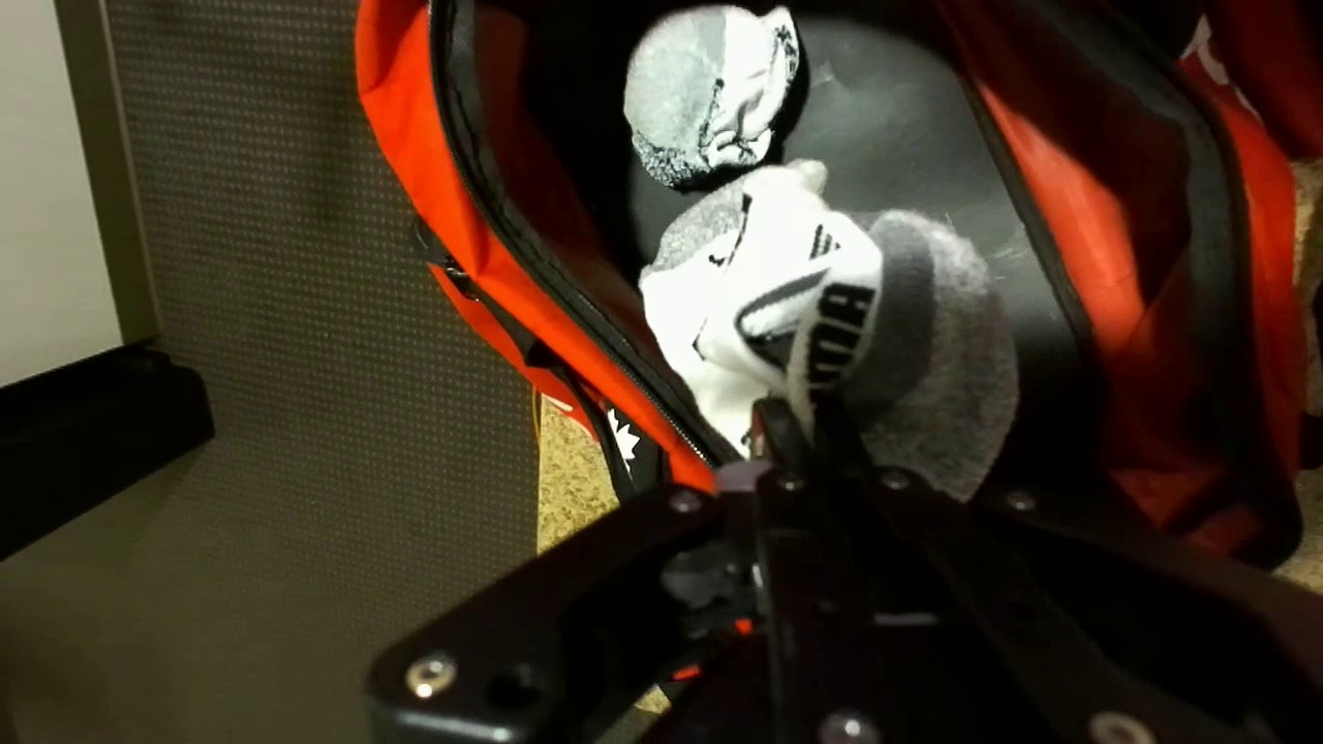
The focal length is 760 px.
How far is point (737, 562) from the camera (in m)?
0.113
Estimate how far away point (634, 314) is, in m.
0.345
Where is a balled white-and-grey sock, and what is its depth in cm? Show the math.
Pixel: (712, 93)
Endpoints: (624, 93), (784, 102)
Size in the image = √((784 − 624)² + (102 − 93)²) = 160 px
True size ≈ 8.5 cm
Distance from the camera = focal length × true size ÷ size in the image = 760 × 8.5 ÷ 160 = 40.4 cm
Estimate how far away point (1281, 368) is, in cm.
32.1
